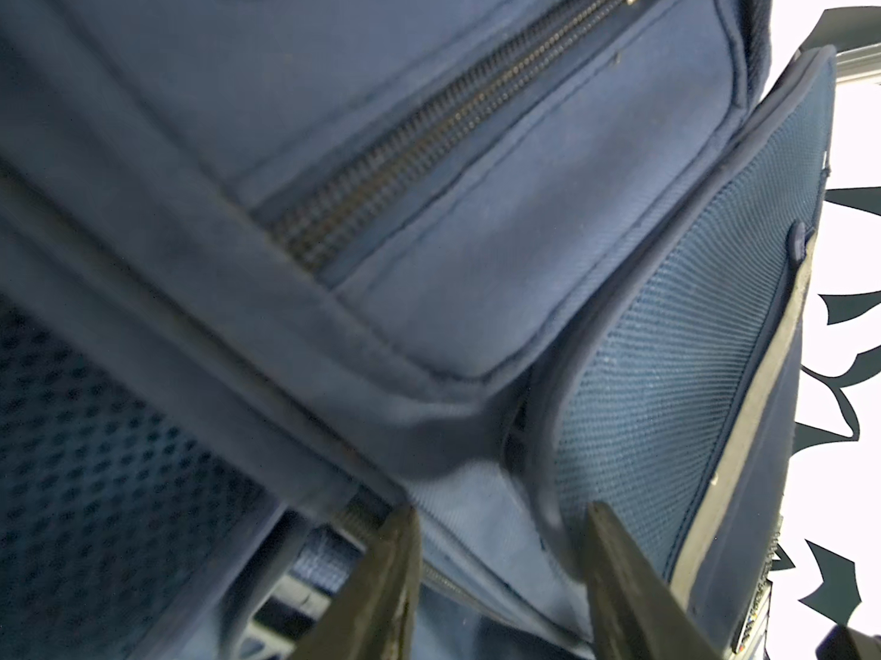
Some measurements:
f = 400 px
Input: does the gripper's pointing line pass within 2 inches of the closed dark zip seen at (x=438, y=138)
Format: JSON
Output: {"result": false}
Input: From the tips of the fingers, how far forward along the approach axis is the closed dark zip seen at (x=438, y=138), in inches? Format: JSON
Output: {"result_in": 0.3}
